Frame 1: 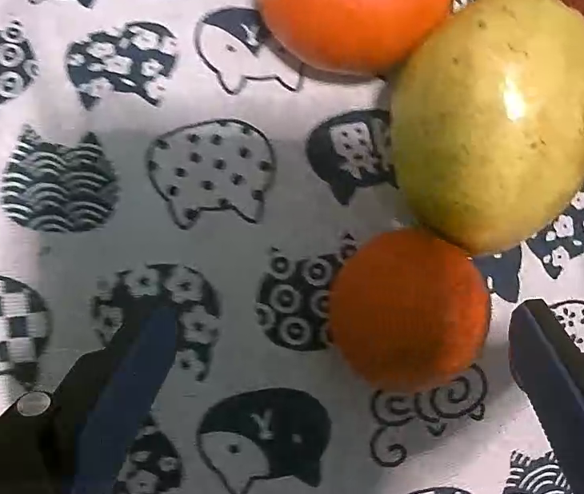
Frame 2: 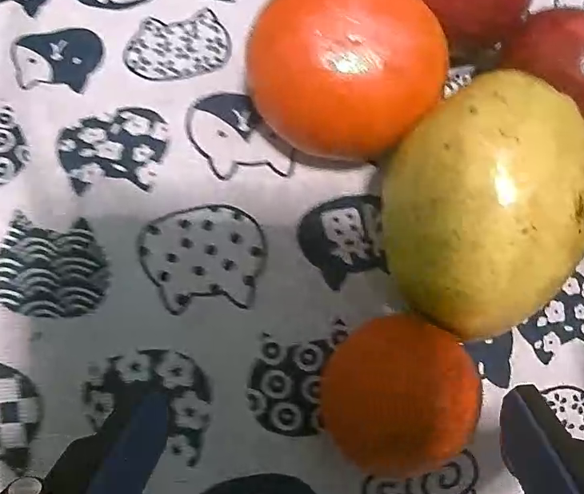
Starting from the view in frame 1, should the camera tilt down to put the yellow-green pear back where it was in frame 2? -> no
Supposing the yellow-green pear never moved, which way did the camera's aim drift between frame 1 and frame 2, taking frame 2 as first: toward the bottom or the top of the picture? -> the bottom
